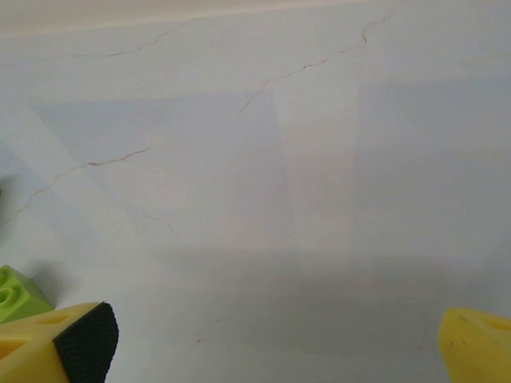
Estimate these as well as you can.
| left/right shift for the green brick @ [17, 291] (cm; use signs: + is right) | -13 |
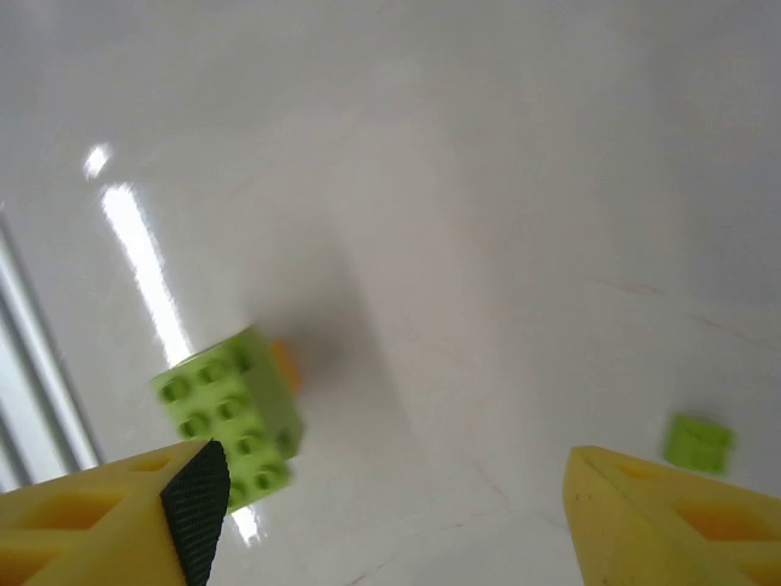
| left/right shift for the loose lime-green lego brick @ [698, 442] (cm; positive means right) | +19 |
